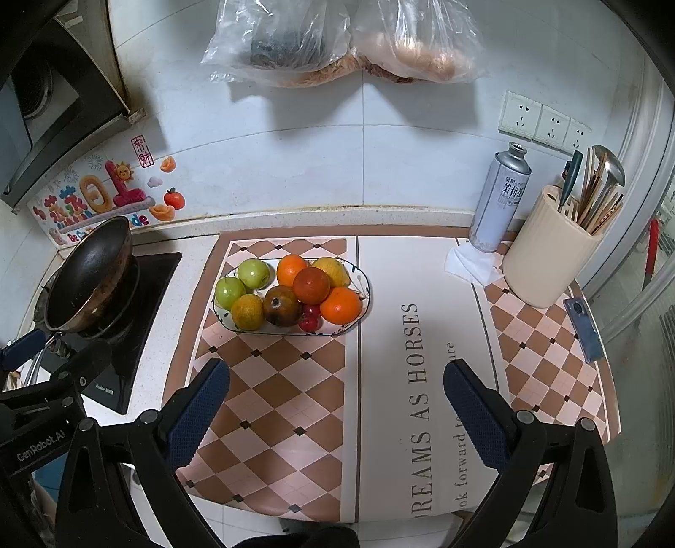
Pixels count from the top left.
farther target (point (277, 257), point (268, 277)) - Point (277, 257).
camera range to point (227, 436) - 0.318 m.
point (341, 78) distance from viewpoint - 0.322 m.
point (295, 82) vs point (314, 198) closest - Point (295, 82).
3D distance between point (277, 257) and point (341, 78) - 0.366 m.
distance between point (323, 127) and point (227, 436) - 0.530 m.
point (323, 127) depth from viewpoint - 0.401 m.
